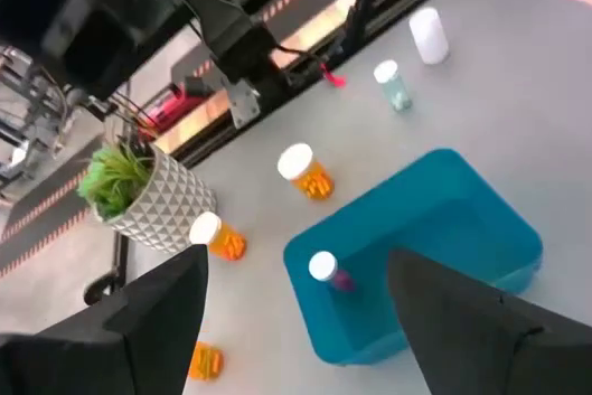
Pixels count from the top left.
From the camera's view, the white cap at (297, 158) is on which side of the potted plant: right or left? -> right
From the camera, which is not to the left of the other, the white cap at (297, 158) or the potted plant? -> the white cap
